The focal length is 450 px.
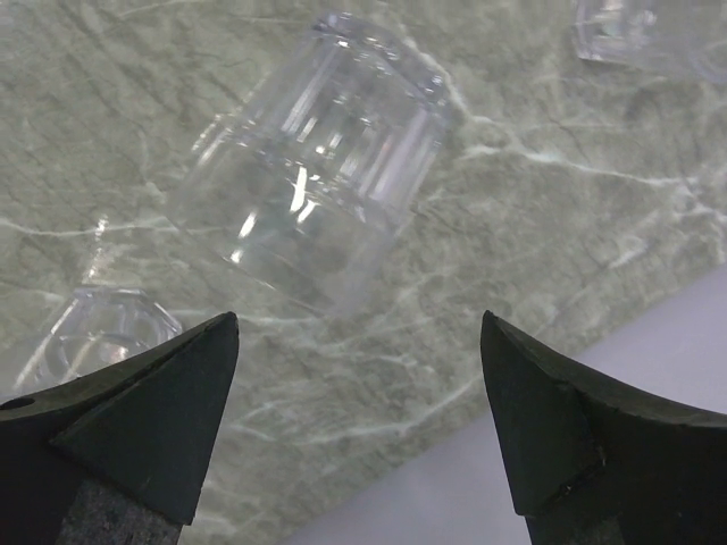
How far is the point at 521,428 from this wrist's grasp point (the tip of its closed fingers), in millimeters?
63

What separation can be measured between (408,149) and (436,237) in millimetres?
53

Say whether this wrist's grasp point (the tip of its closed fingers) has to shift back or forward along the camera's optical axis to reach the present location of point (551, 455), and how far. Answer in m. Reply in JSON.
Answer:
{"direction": "back", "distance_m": 0.061}

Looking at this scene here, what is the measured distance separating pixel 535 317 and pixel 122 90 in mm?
262

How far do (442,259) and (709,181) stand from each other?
199mm

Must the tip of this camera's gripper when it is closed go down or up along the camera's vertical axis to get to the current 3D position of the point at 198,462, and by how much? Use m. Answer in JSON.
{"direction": "down", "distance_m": 0.032}

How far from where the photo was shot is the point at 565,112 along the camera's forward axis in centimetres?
24.3

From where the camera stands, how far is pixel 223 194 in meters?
0.204

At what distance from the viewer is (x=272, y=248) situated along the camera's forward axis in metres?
0.221

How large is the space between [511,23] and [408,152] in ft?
0.258

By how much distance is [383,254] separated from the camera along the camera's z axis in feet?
0.796

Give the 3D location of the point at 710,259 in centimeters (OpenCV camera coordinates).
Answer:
(25.3, -0.8, 33.1)

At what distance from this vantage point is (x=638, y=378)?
0.324 m

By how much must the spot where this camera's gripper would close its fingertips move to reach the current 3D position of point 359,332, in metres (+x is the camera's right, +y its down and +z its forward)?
(-0.002, 0.017, 0.108)

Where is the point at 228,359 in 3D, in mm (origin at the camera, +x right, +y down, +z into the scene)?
(-45, 28, 140)

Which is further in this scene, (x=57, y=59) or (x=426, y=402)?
(x=426, y=402)

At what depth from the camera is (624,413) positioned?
6.7 centimetres

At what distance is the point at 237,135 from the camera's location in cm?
19.6

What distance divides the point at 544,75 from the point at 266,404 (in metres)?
0.235

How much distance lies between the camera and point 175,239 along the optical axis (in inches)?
8.08

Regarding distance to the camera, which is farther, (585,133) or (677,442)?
(585,133)

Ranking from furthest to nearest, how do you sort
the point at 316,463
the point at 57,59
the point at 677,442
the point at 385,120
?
the point at 316,463 → the point at 385,120 → the point at 57,59 → the point at 677,442

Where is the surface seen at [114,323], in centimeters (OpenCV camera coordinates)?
(-12.3, 2.5, 21.2)

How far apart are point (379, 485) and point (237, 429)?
0.118m

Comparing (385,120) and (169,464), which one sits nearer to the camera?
(169,464)

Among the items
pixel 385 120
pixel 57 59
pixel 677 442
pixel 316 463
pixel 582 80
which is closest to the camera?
pixel 677 442

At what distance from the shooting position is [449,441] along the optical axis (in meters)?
0.321
